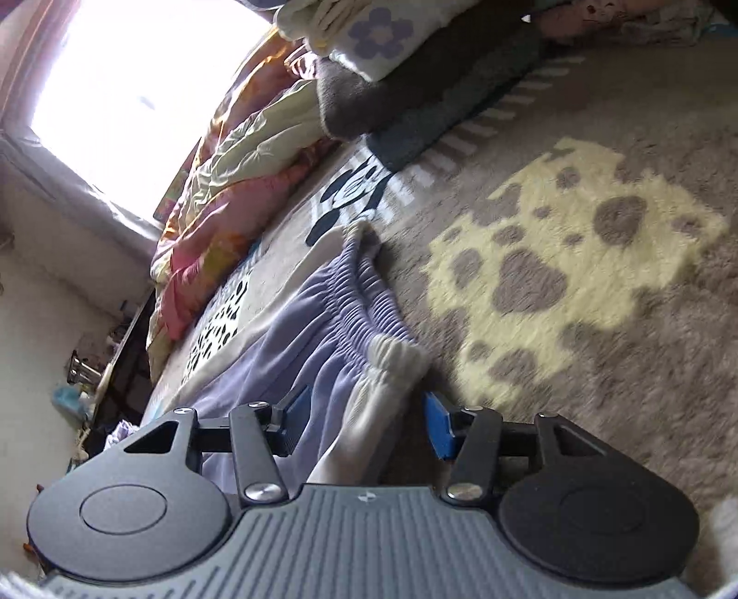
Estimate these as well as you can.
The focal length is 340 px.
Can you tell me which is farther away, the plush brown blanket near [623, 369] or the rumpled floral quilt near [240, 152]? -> the rumpled floral quilt
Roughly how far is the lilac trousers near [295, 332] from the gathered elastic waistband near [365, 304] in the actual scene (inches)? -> 2.5 inches
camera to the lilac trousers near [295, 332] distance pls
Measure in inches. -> 9.4 inches
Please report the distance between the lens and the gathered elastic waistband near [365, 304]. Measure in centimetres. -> 20.4 centimetres
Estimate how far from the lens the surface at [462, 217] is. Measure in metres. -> 0.209 metres
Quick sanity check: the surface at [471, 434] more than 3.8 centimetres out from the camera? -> yes
